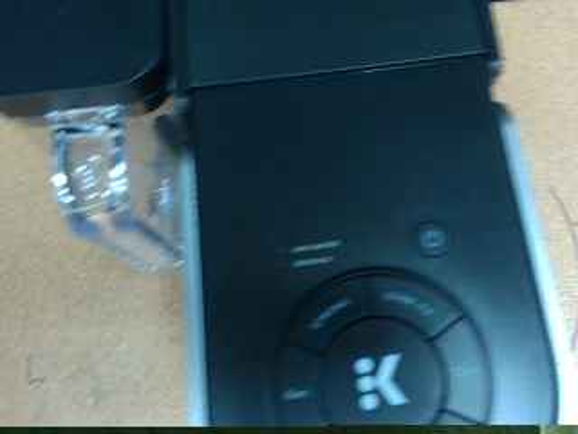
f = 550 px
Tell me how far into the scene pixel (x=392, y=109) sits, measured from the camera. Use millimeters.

Somewhere near 197 millimeters.

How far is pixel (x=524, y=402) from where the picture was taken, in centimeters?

Its depth is about 17.2 centimeters.

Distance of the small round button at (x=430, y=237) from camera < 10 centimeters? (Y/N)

N

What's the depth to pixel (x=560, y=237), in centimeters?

49.7 centimeters.

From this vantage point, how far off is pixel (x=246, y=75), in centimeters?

Somewhere near 20.1 centimeters.

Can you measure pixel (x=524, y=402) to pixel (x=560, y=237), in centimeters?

roughly 36.6 centimeters

